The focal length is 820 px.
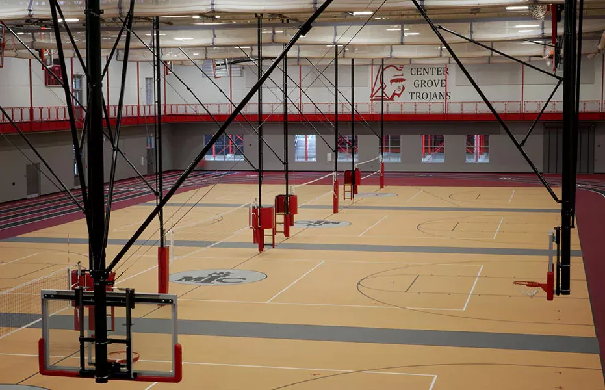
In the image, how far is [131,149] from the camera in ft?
161

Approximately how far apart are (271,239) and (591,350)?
44.2 ft

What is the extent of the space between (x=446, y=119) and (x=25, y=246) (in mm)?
32226

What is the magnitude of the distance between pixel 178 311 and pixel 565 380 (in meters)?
8.14

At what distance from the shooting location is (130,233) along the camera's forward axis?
27.4 meters

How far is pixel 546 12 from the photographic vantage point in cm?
2642

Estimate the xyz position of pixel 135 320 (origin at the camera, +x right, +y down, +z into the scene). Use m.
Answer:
(-3.23, 2.42, 15.77)

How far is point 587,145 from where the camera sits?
51.8 metres

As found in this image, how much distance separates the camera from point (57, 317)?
1620 cm

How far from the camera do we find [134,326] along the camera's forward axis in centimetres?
1542

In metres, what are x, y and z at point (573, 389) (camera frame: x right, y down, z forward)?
(3.87, 2.78, 11.66)

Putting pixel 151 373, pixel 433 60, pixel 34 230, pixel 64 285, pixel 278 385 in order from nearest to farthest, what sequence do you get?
pixel 151 373, pixel 278 385, pixel 64 285, pixel 34 230, pixel 433 60

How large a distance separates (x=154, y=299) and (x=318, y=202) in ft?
89.7

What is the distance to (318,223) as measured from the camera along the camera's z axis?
2931 centimetres

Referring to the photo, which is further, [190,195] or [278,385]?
[190,195]

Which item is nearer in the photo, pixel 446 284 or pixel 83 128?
pixel 83 128

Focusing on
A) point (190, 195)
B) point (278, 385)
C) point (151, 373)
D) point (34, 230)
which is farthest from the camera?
point (190, 195)

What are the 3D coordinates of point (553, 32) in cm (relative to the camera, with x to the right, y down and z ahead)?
(623, -404, 2027)

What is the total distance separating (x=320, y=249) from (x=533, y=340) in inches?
408

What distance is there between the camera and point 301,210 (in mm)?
33375

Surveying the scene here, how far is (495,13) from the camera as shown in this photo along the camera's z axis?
3378cm

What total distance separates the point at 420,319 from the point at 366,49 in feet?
76.1

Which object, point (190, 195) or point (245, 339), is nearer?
point (245, 339)
